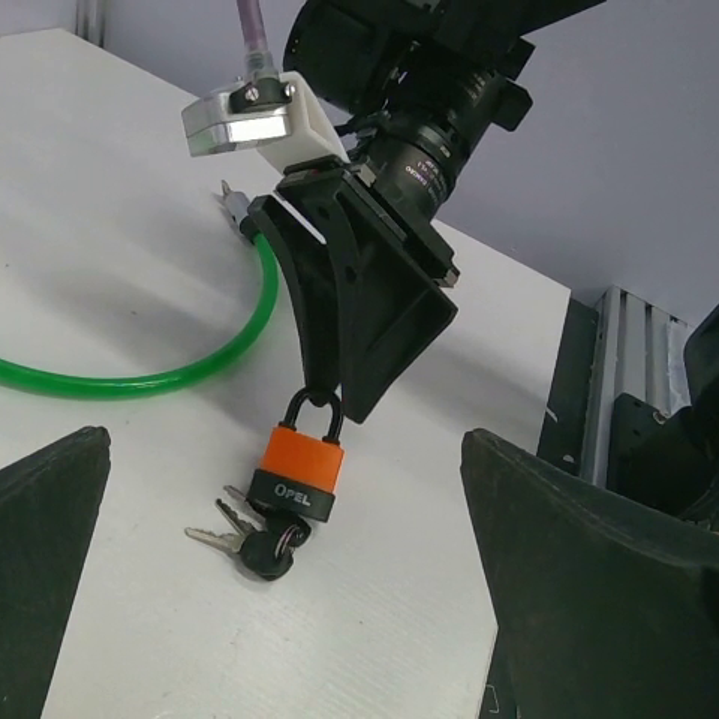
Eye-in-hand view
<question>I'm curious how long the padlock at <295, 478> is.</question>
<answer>Around 70mm long.</answer>
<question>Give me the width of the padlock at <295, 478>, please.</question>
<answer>40mm</answer>
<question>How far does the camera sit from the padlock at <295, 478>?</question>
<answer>Somewhere near 314mm.</answer>
